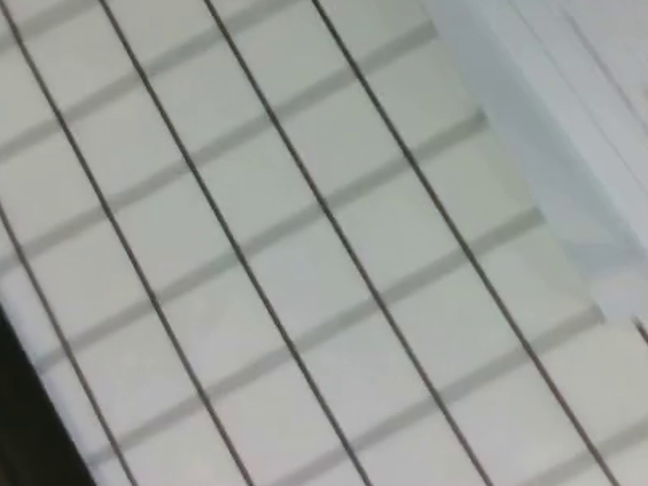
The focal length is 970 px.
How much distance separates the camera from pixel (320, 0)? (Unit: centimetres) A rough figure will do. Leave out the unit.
42

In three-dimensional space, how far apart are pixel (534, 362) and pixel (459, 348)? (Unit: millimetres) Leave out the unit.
31

